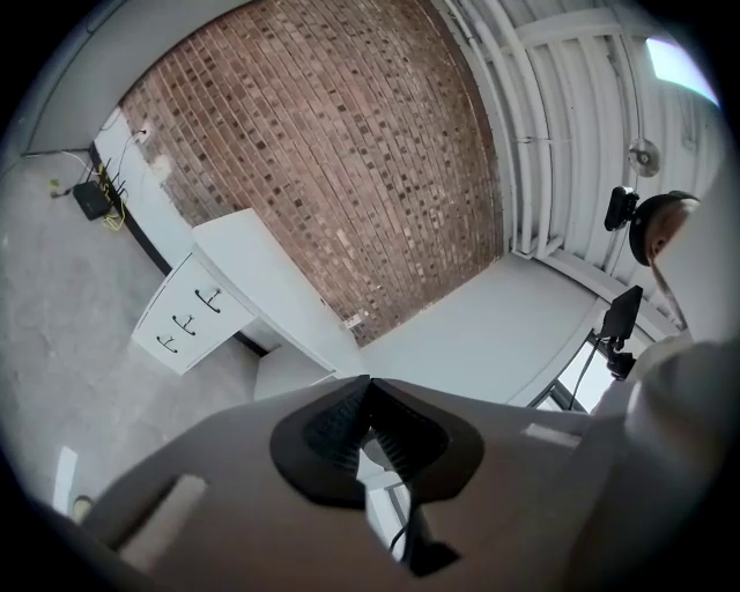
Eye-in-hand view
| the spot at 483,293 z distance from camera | 152.2 centimeters. |
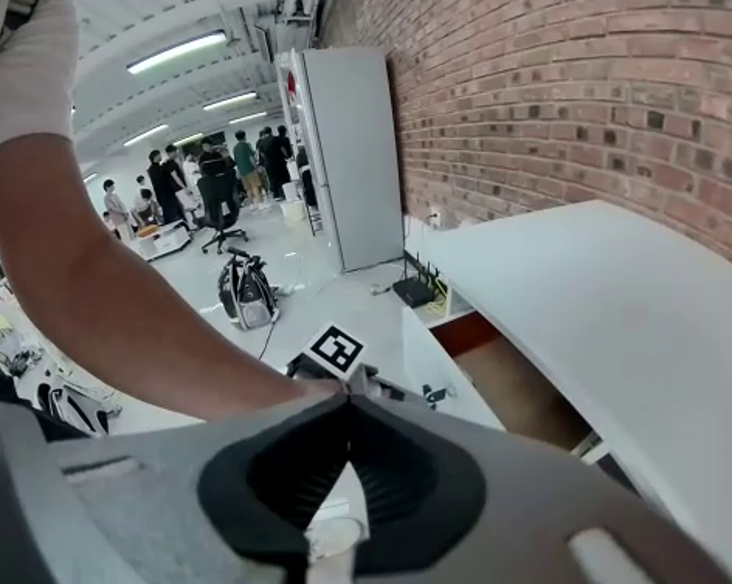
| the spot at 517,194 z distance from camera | 76.5 centimeters. |
